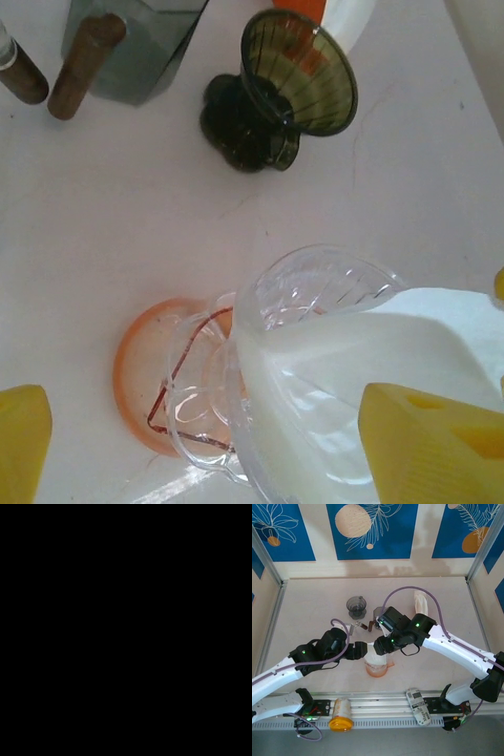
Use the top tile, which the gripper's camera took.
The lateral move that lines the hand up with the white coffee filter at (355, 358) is 2.0 in to the right.
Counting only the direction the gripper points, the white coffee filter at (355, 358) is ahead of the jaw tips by 1.6 in.
